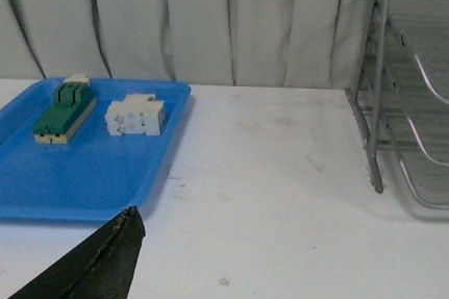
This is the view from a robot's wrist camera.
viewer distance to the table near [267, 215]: 0.476 m
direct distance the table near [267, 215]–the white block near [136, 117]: 0.249 m
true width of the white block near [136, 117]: 0.084 m
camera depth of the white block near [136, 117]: 0.595 m
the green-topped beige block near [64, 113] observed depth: 0.607 m
